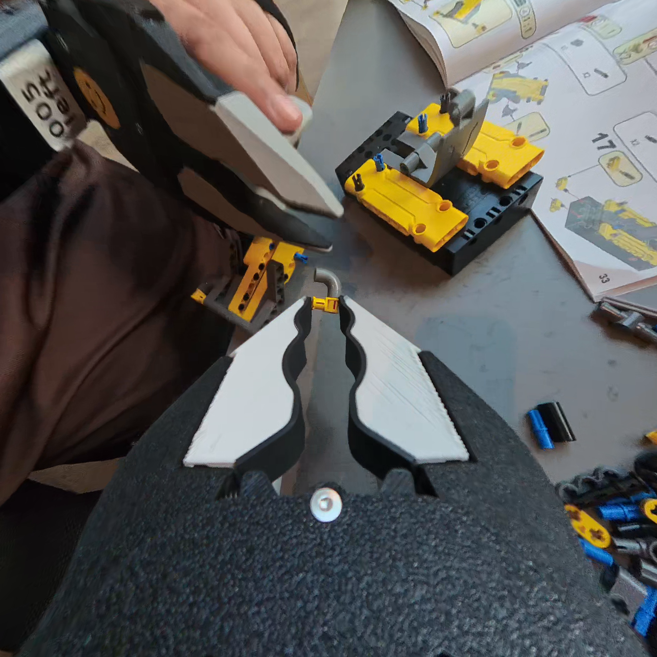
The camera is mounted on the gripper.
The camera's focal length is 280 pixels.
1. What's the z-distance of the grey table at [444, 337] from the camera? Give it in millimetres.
150 mm
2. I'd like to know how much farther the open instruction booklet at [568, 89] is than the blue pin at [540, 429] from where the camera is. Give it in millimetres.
42 mm
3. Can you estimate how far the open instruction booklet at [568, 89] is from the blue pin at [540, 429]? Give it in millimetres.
194 mm
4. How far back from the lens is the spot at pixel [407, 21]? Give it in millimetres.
235 mm
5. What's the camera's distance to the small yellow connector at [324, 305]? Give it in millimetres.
147 mm
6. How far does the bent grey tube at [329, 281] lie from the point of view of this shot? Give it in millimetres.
152 mm
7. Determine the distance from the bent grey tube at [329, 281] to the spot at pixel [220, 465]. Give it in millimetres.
109 mm
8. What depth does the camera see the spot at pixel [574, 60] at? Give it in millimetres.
163 mm
